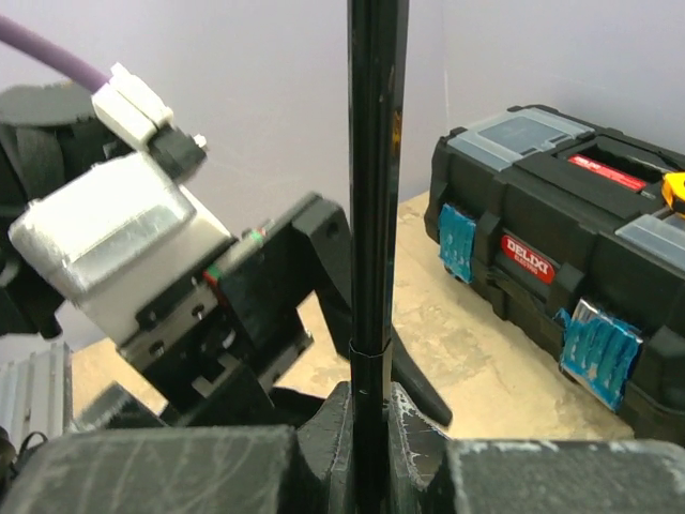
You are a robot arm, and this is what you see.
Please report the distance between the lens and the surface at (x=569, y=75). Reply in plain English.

Around 568 millimetres.

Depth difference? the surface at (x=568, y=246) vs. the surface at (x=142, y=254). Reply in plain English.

by 255 millimetres

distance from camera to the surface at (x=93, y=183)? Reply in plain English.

Estimated at 152 millimetres.

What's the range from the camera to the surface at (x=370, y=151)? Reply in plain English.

67 millimetres, roughly.

